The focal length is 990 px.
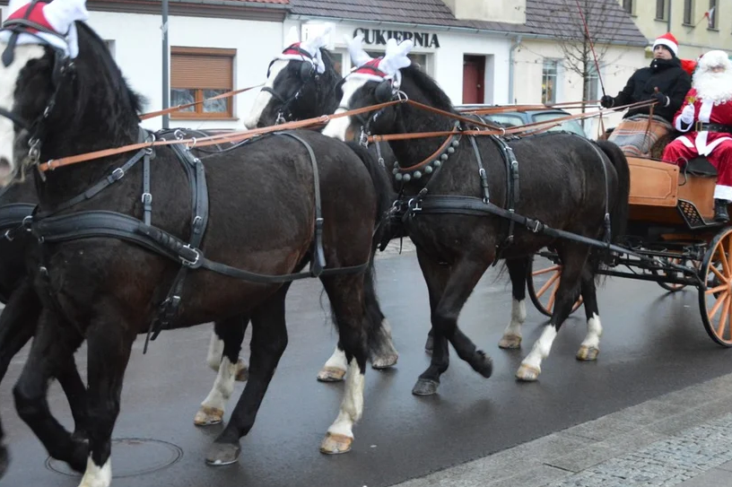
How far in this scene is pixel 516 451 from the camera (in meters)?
5.33

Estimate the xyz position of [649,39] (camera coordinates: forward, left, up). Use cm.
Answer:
(2962, -850, 611)

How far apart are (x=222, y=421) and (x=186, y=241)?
178cm

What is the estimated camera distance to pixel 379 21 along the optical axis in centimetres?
2003

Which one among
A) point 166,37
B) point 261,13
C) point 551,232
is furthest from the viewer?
point 261,13

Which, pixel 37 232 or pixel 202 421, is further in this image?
pixel 202 421

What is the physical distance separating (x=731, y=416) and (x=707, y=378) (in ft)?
3.48

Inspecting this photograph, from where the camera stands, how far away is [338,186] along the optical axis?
5248 millimetres

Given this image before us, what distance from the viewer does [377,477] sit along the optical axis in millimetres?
4990

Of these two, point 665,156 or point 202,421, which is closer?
point 202,421

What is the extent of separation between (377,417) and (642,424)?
1549mm

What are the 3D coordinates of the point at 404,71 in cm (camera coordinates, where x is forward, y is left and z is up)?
(634, -24, 110)

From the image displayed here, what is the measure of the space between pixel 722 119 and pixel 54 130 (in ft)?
18.7

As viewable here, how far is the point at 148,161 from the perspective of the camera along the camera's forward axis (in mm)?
4369

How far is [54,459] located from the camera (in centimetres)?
493

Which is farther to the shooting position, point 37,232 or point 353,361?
point 353,361

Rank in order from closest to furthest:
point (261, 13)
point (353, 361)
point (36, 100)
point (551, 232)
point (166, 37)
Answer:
point (36, 100) < point (353, 361) < point (551, 232) < point (166, 37) < point (261, 13)

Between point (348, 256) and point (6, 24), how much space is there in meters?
2.24

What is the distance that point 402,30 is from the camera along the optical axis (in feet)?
68.1

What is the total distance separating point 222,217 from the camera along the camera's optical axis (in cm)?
457

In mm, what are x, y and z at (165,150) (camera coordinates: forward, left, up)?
(4511, 911, 424)

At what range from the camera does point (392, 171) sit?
656cm

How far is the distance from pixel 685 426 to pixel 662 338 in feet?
8.37
